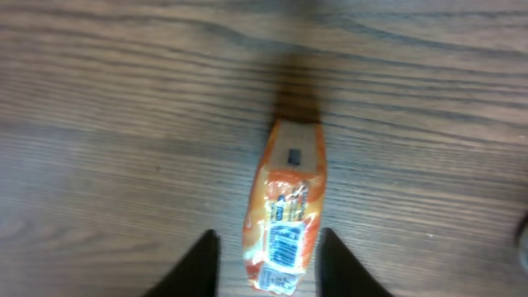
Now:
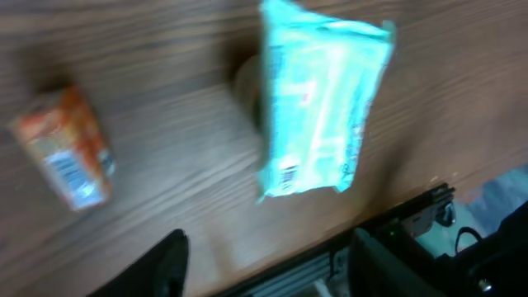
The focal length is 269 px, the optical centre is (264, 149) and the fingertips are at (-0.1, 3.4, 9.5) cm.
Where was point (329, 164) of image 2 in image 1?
out of view
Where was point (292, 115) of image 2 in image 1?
out of view
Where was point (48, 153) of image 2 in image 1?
[275, 218]
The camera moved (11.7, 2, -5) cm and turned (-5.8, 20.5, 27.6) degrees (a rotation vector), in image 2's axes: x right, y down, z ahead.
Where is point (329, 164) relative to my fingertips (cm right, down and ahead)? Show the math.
Same point in image 1: out of view, so can't triangulate
Estimated depth ≈ 17.9 cm
Right of the camera = (x - centre x) · depth / focal length = (329 - 264) · 17.9 / 269 = 4.3 cm
Down from the camera = (y - centre y) · depth / focal length = (164 - 149) · 17.9 / 269 = 1.0 cm
From the fingertips = (right, down, depth) - fingertips = (4.3, 1.0, 17.9) - (-0.1, 3.4, 9.5) = (4.4, -2.4, 8.4) cm
Between the fingers? no
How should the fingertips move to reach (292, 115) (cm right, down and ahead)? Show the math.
Same point in image 1: out of view, so can't triangulate
Estimated depth ≈ 15.3 cm
Right of the camera = (x - centre x) · depth / focal length = (292 - 264) · 15.3 / 269 = 1.6 cm
Down from the camera = (y - centre y) · depth / focal length = (115 - 149) · 15.3 / 269 = -1.9 cm
From the fingertips = (right, down, depth) - fingertips = (1.6, -1.9, 15.3) - (-0.1, 3.4, 9.5) = (1.7, -5.3, 5.8) cm
Between the fingers? no
